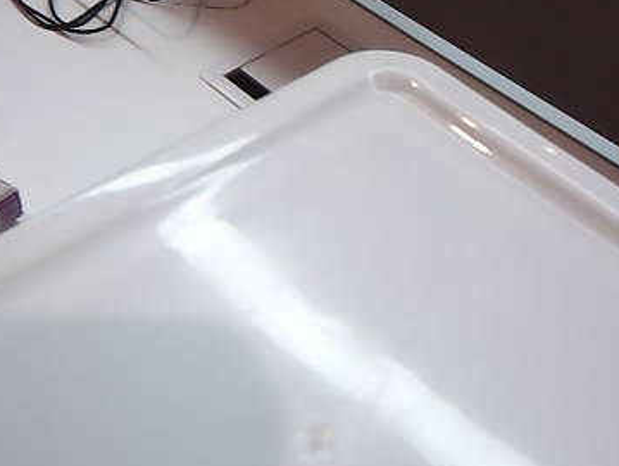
(1) 910 mm — is the point at 562,213 closer than that to the camera? Answer in JSON.
Solution: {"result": true}
(2) Which has the larger depth value, the cabinet at 404,318 or the point at 6,47? Answer in JSON.
Solution: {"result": "point at 6,47"}
(3) what is distance of the point at 2,261 to the camera
[mm] Answer in JSON.
Solution: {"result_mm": 423}
(4) what depth is the point at 373,249 at
[mm] Answer in JSON.
Solution: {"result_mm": 462}
